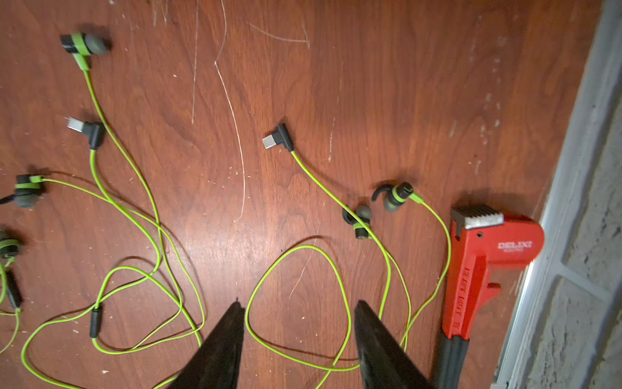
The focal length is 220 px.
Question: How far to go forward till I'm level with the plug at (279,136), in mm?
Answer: 100

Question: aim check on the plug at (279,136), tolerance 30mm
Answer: no

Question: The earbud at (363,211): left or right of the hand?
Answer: right

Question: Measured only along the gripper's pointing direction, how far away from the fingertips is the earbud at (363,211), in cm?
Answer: 9.0

